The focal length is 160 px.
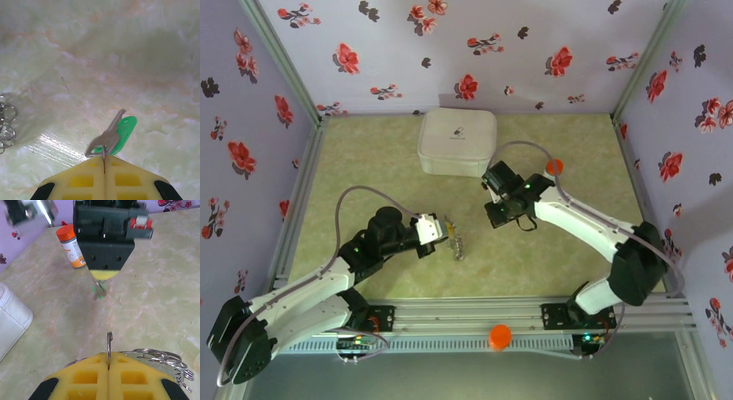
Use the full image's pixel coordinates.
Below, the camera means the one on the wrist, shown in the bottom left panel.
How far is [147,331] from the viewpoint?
11.22 inches

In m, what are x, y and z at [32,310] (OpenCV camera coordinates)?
(-0.169, 0.026, 0.416)

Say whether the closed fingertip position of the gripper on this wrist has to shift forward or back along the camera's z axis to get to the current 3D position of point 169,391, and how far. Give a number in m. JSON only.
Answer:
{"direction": "back", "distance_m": 0.040}

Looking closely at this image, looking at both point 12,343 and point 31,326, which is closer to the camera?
point 12,343

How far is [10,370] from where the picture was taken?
1.031ft

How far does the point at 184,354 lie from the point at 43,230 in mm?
800

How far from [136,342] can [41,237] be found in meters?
0.664

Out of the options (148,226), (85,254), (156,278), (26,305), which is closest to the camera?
(148,226)

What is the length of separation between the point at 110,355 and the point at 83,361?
0.014 meters

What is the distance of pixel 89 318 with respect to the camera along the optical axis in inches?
13.53

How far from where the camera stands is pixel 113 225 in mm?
130

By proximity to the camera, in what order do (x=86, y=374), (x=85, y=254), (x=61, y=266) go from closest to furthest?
(x=86, y=374) < (x=85, y=254) < (x=61, y=266)

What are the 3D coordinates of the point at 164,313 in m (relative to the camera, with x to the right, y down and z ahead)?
(0.120, 0.026, 0.297)

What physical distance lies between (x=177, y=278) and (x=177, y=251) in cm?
10.6

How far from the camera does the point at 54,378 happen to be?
0.212ft

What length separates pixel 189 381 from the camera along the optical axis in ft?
0.708

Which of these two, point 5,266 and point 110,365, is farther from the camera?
point 5,266

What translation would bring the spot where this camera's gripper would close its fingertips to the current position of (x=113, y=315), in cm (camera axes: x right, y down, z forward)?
(2.3, 0.2, 23.5)

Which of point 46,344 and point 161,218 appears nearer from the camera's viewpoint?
point 46,344

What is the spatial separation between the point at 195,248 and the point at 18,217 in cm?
39.9

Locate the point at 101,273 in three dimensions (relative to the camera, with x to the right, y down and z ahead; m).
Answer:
(0.002, -0.031, 0.190)

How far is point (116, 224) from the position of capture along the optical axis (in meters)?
0.130

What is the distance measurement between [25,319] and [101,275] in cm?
25.2

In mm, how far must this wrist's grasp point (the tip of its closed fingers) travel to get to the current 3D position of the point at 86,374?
26

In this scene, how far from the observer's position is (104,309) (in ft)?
1.142

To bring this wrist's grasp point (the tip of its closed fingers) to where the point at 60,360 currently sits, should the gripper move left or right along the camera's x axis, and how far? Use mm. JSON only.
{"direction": "left", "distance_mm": 76}

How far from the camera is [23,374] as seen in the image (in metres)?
0.302
